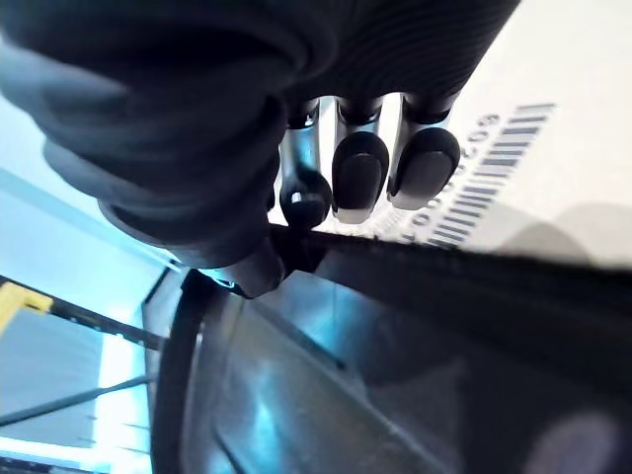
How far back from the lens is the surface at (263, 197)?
Approximately 6.6 cm
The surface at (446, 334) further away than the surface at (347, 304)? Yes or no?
No
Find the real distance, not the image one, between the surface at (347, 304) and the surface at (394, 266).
Approximately 3.0 cm
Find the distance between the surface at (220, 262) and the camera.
Approximately 7.6 cm
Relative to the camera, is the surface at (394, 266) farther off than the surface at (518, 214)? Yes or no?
Yes
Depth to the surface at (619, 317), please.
Approximately 7.6 cm
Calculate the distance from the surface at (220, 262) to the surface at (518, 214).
Approximately 9.1 cm
